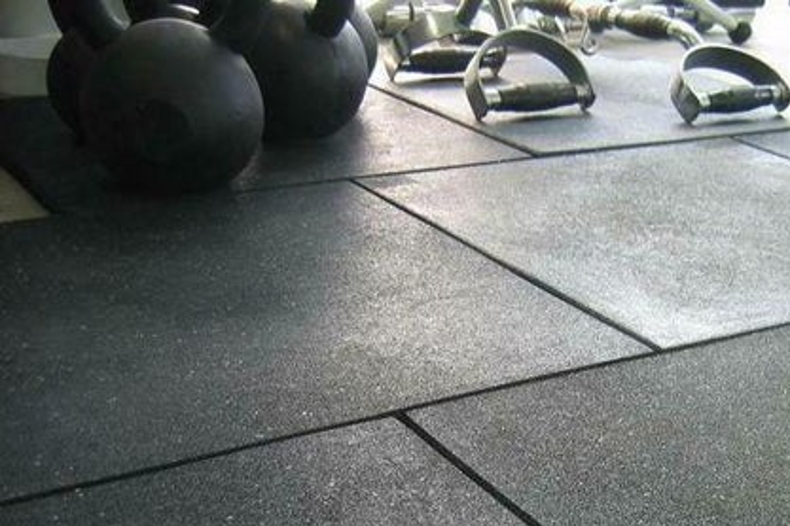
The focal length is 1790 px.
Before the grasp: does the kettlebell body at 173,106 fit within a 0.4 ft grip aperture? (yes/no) No
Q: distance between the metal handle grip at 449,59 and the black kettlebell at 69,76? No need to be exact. 2 ft
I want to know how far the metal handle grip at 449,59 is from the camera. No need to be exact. 8 ft
